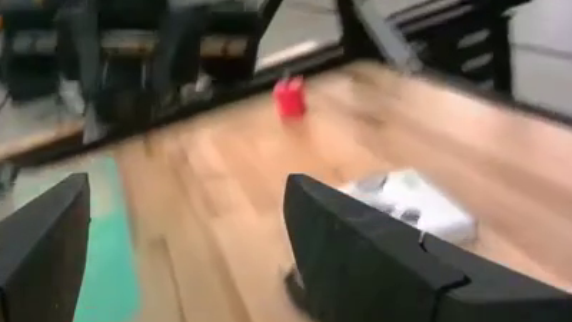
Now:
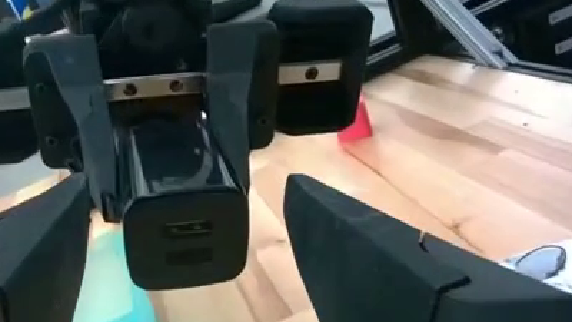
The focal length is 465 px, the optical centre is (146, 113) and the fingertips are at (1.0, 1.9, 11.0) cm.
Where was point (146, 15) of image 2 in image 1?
[129, 1]
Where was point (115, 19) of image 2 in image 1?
[111, 1]
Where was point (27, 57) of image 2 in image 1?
[58, 17]
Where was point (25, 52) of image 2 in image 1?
[57, 13]
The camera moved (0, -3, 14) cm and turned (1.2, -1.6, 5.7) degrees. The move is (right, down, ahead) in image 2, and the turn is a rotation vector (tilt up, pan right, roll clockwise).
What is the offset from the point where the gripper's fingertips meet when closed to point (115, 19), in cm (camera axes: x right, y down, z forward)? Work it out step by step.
Match in image 1: (111, 1)
Lens distortion: small
With the camera's turn undone = (111, 1) rotated by (-1.2, 1.6, -5.7) degrees = (114, 15)
Disparity in y = 15 - 19 = -4 px, too small to triangulate
Depth by eye ~ 20.5 cm
Right of the camera = (x - centre x) * depth / focal length = (115 - 146) * 20.5 / 465 = -1.4 cm
Down from the camera = (y - centre y) * depth / focal length = (19 - 113) * 20.5 / 465 = -4.1 cm
From the fingertips = (right, down, depth) - fingertips = (-1.4, -4.1, 20.5) - (1.0, 1.9, 11.0) = (-2.4, -6.0, 9.5) cm
Between the fingers? no
